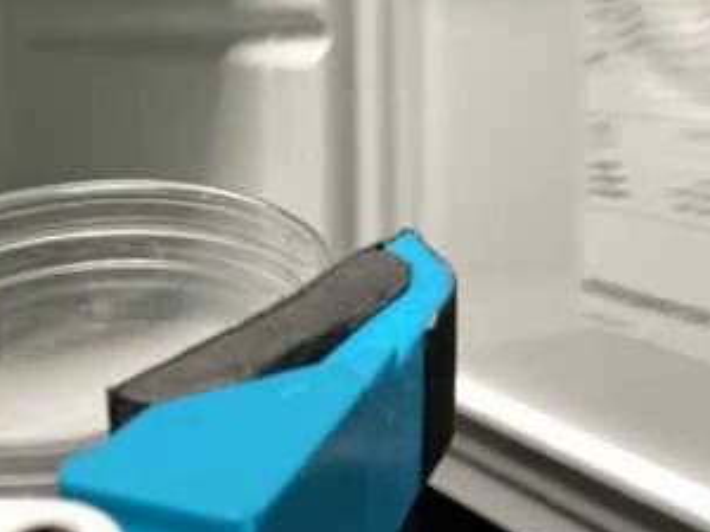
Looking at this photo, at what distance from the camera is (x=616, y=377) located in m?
0.330

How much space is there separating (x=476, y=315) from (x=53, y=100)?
11.98 inches

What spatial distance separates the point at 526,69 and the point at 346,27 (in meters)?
0.094

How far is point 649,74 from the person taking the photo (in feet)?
0.966

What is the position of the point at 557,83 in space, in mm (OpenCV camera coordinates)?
(64, -57, 329)

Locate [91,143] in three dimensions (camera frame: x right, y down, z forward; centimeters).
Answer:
(-14.1, -6.6, 57.2)

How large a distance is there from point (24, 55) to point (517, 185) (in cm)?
33.4

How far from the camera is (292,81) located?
0.436 m

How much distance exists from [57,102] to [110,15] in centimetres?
6.9

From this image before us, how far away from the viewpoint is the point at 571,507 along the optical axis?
1.154 ft

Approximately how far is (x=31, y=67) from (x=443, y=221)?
29.3 cm

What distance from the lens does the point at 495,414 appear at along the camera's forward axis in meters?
0.368

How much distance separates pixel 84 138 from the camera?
57.6 cm

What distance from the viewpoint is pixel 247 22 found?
0.455 m

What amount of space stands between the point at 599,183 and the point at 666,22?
55 mm

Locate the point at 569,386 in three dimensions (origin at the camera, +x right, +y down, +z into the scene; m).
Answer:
(0.070, 0.039, 0.351)

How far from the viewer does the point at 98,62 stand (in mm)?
554

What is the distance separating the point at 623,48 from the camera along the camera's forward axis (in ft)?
0.987
